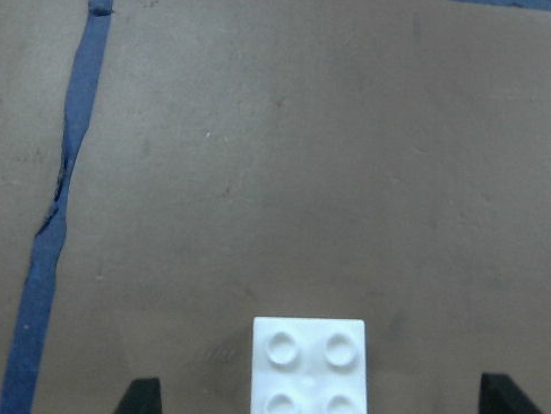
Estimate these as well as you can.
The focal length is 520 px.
Q: How far is the spot at pixel (282, 201) from me, looking through this camera (inches)?
A: 7.1 inches
Q: Can you tell how far the spot at pixel (479, 296) is from the camera (inches)?
A: 6.9 inches
Q: Estimate how far from the lens the spot at pixel (378, 65) is. Report lengths in inches.
A: 7.7 inches
Q: The spot at pixel (0, 66) is how far from the spot at pixel (274, 413) (inches)?
A: 6.1 inches
Q: How far from the spot at pixel (479, 296) is the spot at pixel (149, 54) (inches)?
A: 5.7 inches
Q: Now find how far the spot at pixel (282, 201) is from the spot at pixel (378, 65). Report lengths in inches.
A: 2.6 inches
Q: Find the distance between the spot at pixel (424, 203) and the camera. Report lengths in inches.
A: 7.2 inches
Q: Tell me the distance from the camera to the spot at pixel (149, 54). Report lengths in inches.
A: 7.7 inches
